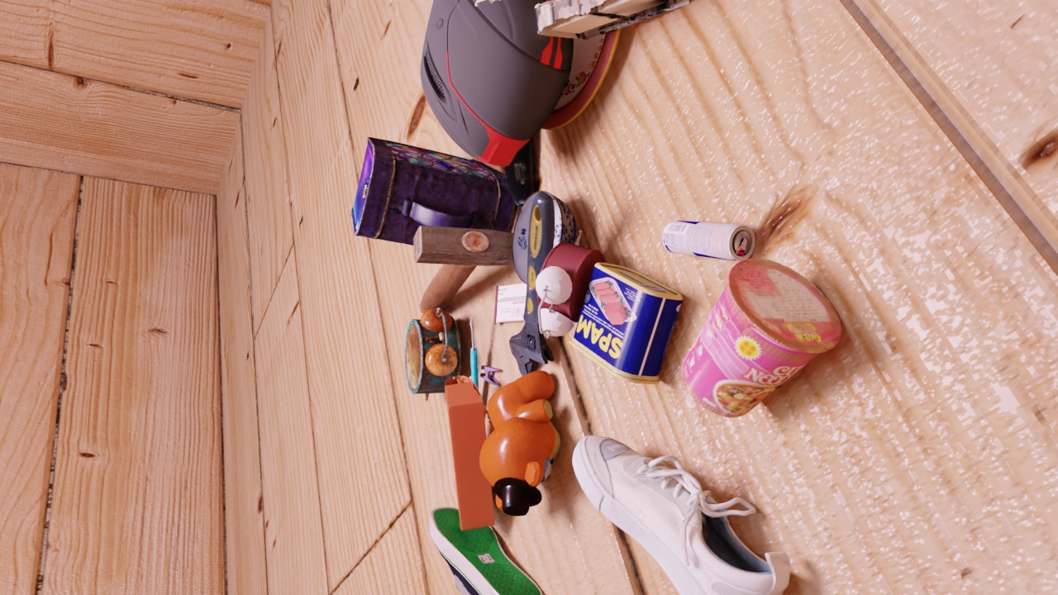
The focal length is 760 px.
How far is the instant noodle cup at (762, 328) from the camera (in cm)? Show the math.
Edge pixels: (688, 389), (819, 290)
Physical size ≈ 13.5 cm
Apparent size = √((819 − 688)² + (389 − 290)²) = 164 px
Distance from the camera = focal length × physical size ÷ apparent size = 760 × 13.5 ÷ 164 = 62.6 cm
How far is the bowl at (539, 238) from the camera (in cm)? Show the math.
Edge pixels: (569, 208), (515, 268)
Physical size ≈ 9.9 cm
Apparent size = √((569 − 515)² + (268 − 208)²) = 81 px
Distance from the camera = focal length × physical size ÷ apparent size = 760 × 9.9 ÷ 81 = 92.9 cm
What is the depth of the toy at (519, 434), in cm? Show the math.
Edge pixels: (535, 370), (514, 516)
Physical size ≈ 17.6 cm
Apparent size = √((535 − 514)² + (516 − 370)²) = 148 px
Distance from the camera = focal length × physical size ÷ apparent size = 760 × 17.6 ÷ 148 = 90.4 cm
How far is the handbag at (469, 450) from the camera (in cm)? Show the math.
Edge pixels: (461, 375), (478, 528)
Physical size ≈ 20.4 cm
Apparent size = √((478 − 461)² + (528 − 375)²) = 154 px
Distance from the camera = focal length × physical size ÷ apparent size = 760 × 20.4 ÷ 154 = 100.7 cm
